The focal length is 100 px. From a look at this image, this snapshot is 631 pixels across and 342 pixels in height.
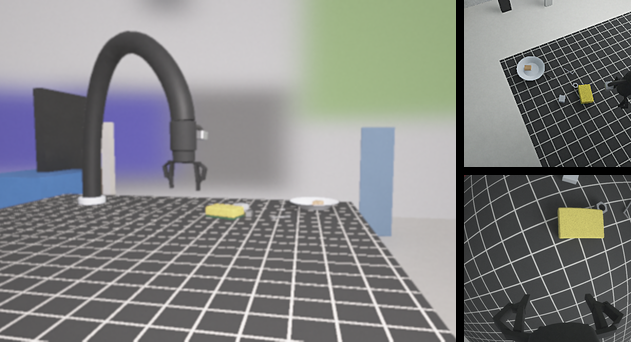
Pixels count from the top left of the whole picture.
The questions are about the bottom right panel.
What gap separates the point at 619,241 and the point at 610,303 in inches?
6.95

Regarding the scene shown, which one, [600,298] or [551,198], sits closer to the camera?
[551,198]

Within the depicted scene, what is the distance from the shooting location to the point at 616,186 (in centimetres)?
17.4

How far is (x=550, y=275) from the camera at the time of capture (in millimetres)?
225

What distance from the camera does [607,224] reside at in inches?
7.74

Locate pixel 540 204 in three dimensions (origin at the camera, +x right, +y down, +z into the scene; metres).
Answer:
(-0.016, -0.116, 0.197)

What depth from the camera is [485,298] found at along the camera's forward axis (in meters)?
0.249

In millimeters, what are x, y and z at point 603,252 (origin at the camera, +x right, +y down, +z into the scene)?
(128, -13, 209)

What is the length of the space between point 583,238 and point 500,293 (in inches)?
9.74

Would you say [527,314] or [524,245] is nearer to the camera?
[524,245]

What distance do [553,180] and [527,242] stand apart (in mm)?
158

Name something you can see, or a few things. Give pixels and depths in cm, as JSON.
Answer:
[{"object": "hex key", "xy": [626, 209], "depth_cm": 18.0}, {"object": "sponge", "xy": [580, 223], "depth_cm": 17.4}, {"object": "block", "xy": [570, 178], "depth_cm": 16.7}, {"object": "nut", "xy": [602, 206], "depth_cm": 18.4}]

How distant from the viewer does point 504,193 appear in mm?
194

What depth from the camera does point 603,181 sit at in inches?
6.89

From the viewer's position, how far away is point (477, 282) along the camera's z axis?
241 mm

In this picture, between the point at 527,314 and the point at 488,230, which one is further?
the point at 527,314

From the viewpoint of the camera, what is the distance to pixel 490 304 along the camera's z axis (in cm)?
25.3

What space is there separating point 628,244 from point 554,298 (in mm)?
237
